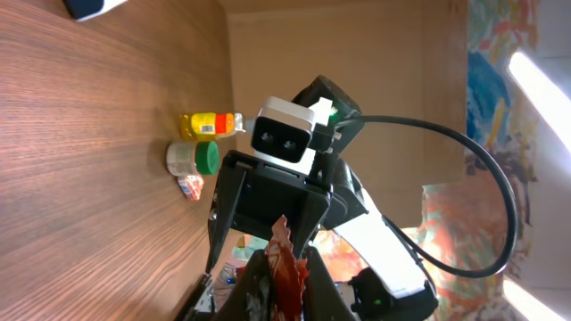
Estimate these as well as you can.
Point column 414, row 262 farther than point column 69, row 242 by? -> ~7.2 cm
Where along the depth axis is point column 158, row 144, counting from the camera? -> ~51.4 cm
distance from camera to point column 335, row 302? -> ~6.4 cm
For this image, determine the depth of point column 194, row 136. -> ~61.0 cm
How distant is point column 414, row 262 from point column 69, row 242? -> ~42.7 cm
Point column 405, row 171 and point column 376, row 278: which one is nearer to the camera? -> point column 376, row 278
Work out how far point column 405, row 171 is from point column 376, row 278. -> ~61.4 cm
